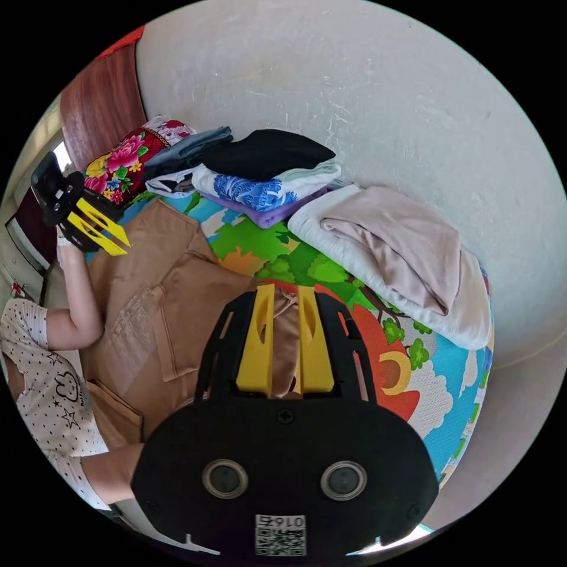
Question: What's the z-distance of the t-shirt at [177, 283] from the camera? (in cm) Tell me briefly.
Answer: The t-shirt at [177, 283] lies at roughly 33.2 centimetres from the camera.

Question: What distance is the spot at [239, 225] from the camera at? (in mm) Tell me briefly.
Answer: From the viewpoint of this photo, the spot at [239, 225] is 424 millimetres away.

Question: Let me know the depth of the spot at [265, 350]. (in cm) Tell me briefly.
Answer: The spot at [265, 350] appears at a camera distance of 7.3 centimetres.

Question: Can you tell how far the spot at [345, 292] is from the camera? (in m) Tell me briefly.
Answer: In camera coordinates, the spot at [345, 292] has a depth of 0.315 metres.

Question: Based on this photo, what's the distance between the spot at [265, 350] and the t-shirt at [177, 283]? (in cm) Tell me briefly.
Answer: The real-world distance between the spot at [265, 350] and the t-shirt at [177, 283] is approximately 35.3 centimetres.

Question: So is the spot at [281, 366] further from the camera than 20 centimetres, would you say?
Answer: Yes

